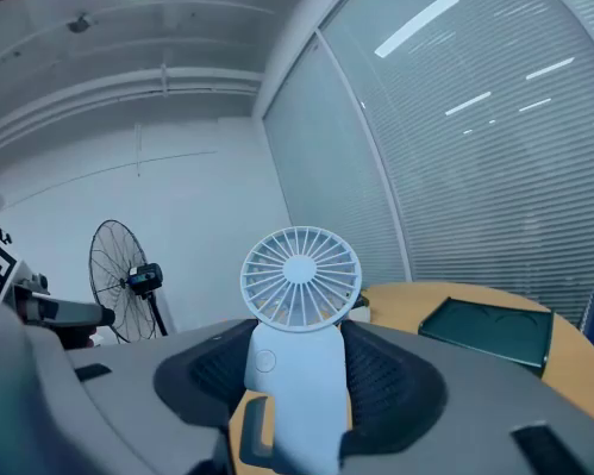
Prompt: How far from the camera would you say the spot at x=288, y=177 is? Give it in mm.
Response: 1669mm

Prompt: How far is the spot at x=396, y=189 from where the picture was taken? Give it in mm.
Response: 818mm

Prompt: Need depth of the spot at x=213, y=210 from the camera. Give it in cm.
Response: 173.2cm

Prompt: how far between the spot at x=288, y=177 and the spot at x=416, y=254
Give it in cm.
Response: 128.0cm

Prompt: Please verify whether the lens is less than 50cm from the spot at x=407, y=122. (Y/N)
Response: N

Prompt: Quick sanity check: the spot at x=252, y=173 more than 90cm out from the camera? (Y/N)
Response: Y

